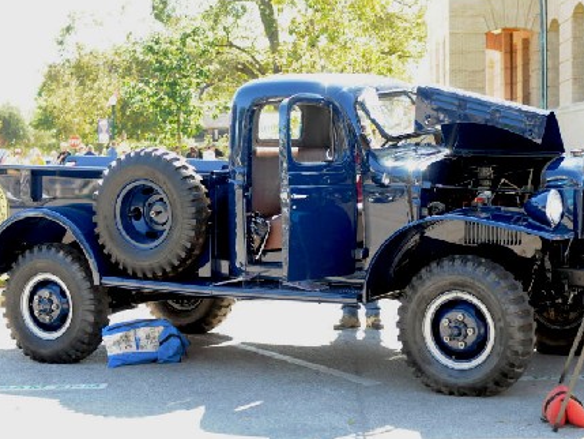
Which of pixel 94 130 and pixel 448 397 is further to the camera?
pixel 94 130

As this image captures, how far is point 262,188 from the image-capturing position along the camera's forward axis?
27.9 feet

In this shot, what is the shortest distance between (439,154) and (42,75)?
57.0 m

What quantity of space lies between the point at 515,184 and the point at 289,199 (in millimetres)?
1703

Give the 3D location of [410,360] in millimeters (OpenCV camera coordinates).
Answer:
(798, 950, 7501)

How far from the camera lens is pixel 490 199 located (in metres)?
7.90

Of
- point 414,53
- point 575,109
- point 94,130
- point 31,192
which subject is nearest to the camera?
point 31,192

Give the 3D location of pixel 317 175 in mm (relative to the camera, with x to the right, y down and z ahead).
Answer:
(184, -315, 7961)

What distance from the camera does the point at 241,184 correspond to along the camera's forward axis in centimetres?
825

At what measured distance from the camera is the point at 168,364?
8826 mm

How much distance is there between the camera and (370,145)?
8054 mm

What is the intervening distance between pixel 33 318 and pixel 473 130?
12.5 feet

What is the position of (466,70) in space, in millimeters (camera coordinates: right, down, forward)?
(4236, -3624, 27135)

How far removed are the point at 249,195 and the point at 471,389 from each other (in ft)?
7.23

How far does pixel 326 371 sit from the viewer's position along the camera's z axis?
8.45m

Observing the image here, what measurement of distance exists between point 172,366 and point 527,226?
312cm

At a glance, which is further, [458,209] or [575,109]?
[575,109]

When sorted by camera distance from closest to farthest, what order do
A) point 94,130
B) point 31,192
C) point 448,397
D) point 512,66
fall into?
point 448,397 < point 31,192 < point 512,66 < point 94,130

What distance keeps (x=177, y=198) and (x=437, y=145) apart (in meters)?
1.98

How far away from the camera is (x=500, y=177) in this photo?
817cm

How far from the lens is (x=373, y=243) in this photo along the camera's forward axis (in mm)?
7953

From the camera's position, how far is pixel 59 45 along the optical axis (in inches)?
2451
